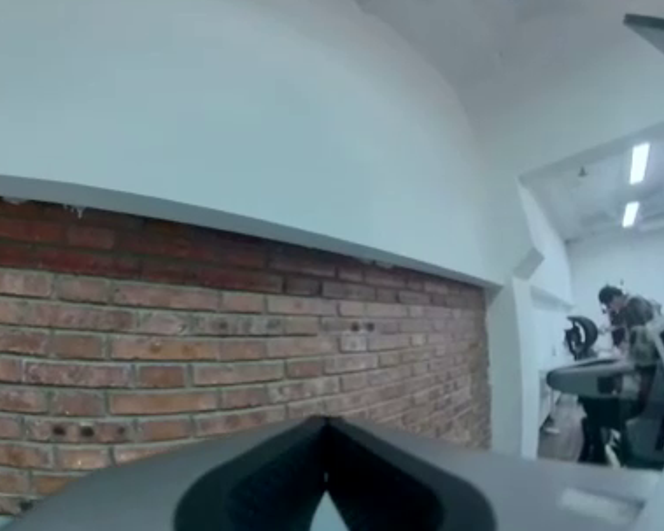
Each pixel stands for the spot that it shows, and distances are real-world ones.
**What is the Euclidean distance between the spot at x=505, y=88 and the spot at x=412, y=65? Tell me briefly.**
The distance is about 813 millimetres.

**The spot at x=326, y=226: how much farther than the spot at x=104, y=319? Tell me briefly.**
It's 242 millimetres farther away.

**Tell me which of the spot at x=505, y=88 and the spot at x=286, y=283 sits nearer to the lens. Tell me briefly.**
The spot at x=286, y=283.

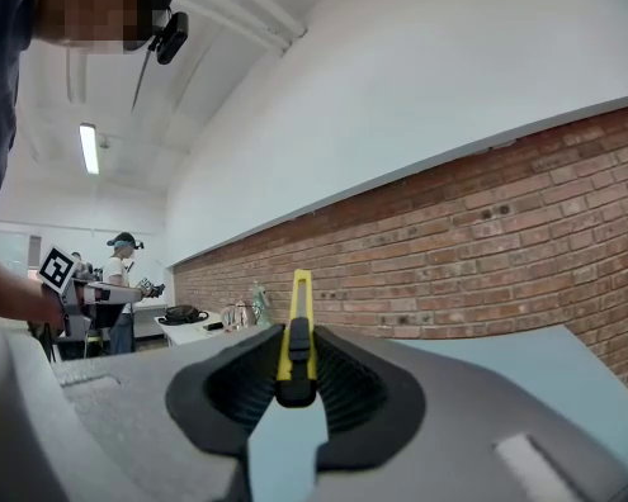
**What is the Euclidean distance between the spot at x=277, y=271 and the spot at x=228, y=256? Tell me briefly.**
The distance is about 682 millimetres.

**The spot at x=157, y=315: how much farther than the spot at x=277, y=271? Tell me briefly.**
It's 1566 millimetres farther away.

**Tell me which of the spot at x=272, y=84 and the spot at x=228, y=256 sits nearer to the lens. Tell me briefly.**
The spot at x=272, y=84.

